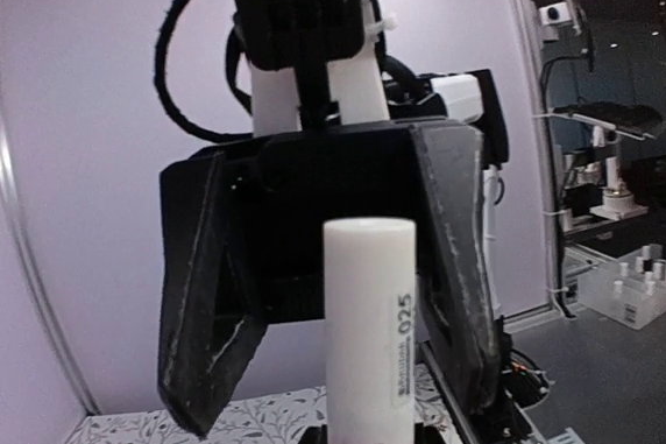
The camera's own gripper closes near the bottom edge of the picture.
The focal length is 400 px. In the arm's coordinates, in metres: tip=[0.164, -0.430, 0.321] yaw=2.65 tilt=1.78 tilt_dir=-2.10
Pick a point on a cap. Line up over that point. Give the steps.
Cap: pixel (369, 339)
Spot straight below the gripper: below the image
Offset right in the image ≈ 0.009 m
Offset up in the image ≈ -0.025 m (as if seen from straight overhead; perspective puts the point's pixel above the landing spot)
Image right, in the arm's axes = (cos(yaw), sin(yaw)) = (cos(2.65), sin(2.65)) = (-0.882, 0.472)
Image up, in the arm's axes = (-sin(yaw), cos(yaw)) = (-0.472, -0.882)
Move = offset right · image right + offset up · image up = 0.009 · (-0.882, 0.472) + (-0.025) · (-0.472, -0.882) = (0.004, 0.026) m
Goal = tip + move = (0.164, -0.430) + (0.004, 0.026) = (0.168, -0.404) m
Distance to move = √(0.004² + 0.026²) = 0.026 m
Already lined up (within 0.02 m)? 0.026 ≥ 0.02, so no
